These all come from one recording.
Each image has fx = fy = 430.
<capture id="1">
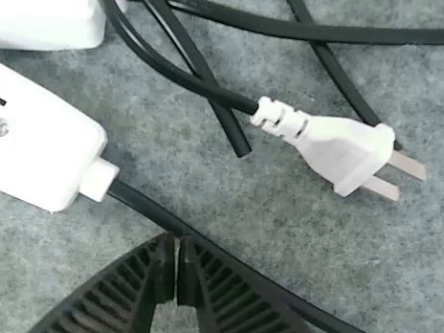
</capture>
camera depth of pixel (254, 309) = 10 centimeters
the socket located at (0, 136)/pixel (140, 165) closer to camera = the socket located at (0, 136)
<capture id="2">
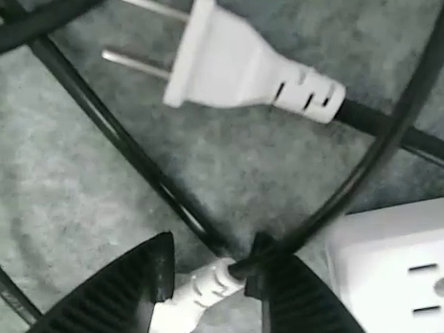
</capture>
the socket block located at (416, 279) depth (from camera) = 11 centimeters
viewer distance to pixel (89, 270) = 13 centimeters
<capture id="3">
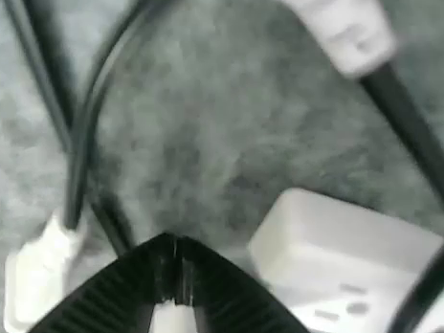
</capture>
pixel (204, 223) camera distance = 11 centimeters
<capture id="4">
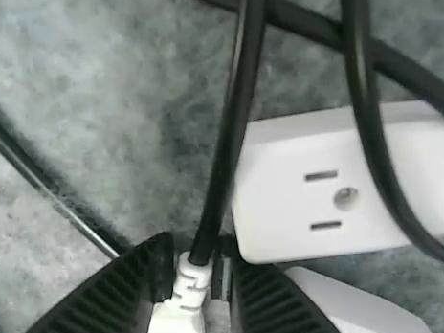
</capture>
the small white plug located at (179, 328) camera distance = 12 centimeters
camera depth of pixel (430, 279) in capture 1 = 14 centimeters
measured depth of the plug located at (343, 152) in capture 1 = 12 centimeters
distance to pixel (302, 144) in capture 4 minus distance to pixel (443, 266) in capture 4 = -3 centimeters
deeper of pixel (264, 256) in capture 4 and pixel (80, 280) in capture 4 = pixel (80, 280) in capture 4
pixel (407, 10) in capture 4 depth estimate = 10 centimeters
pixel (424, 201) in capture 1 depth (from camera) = 15 centimeters
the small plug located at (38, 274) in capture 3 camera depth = 12 centimeters
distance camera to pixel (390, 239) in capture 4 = 10 centimeters
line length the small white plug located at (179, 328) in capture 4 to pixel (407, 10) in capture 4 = 10 centimeters
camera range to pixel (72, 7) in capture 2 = 9 centimeters
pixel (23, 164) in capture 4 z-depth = 11 centimeters
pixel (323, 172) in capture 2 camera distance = 11 centimeters
